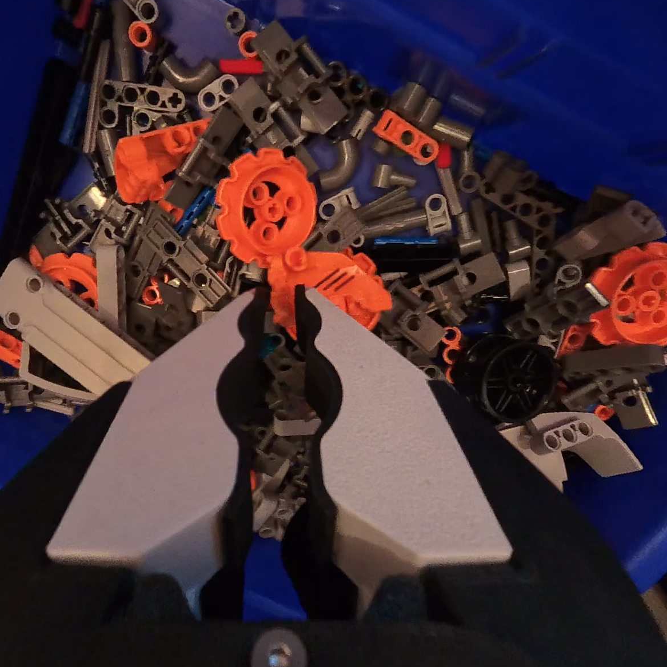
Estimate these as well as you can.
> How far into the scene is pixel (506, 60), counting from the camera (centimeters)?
11.6
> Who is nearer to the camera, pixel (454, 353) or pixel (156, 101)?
pixel (156, 101)
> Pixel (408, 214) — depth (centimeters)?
17.7
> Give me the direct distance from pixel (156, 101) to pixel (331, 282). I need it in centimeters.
9.2
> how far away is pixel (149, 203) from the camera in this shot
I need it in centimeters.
16.7
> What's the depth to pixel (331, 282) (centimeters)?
15.8
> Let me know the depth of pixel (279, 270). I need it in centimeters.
15.5
